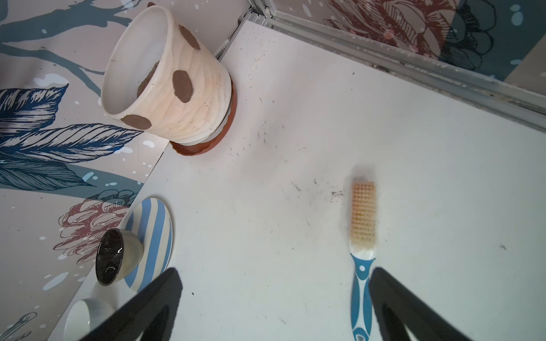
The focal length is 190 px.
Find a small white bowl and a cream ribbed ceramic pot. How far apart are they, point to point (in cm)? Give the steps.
Small white bowl: pixel (90, 313), depth ≈ 41.7 cm
Cream ribbed ceramic pot: pixel (179, 109), depth ≈ 32.8 cm
Gap across the image ≈ 45.7 cm
Depth gap = 41.7 − 32.8 = 8.9 cm
Straight-line distance = √(gap across the image² + depth gap²) = √(45.7² + 8.9²) = 46.6 cm
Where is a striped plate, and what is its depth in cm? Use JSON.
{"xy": [148, 223], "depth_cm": 48.4}
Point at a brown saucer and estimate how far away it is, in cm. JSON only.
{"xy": [186, 151], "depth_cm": 45.6}
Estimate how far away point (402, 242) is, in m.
0.245
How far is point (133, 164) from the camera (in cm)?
54.3
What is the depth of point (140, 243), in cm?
46.3
